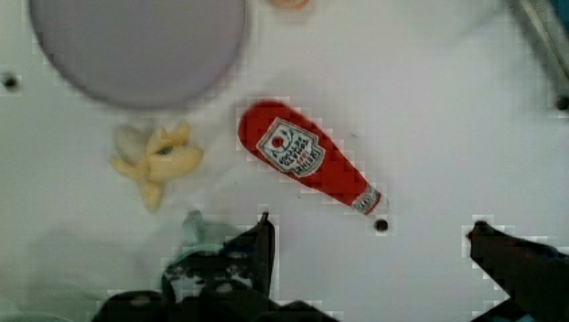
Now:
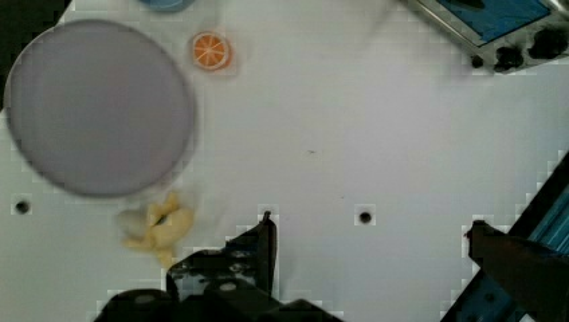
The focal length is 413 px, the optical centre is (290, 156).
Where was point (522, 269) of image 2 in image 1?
on the gripper
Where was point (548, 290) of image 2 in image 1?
on the gripper
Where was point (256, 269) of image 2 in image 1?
on the gripper
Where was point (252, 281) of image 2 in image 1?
on the gripper
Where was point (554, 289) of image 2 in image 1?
on the gripper
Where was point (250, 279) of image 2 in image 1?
on the gripper
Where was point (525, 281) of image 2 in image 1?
on the gripper
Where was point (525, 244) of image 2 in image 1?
on the gripper
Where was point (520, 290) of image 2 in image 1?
on the gripper
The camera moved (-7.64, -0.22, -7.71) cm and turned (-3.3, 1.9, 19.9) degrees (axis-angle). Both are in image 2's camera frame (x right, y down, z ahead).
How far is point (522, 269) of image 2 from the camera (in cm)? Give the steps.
In image 1: it moves with the camera, so can't triangulate
Depth ≈ 13.3 cm
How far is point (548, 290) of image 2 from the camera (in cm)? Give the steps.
In image 1: it moves with the camera, so can't triangulate
Depth ≈ 12.1 cm
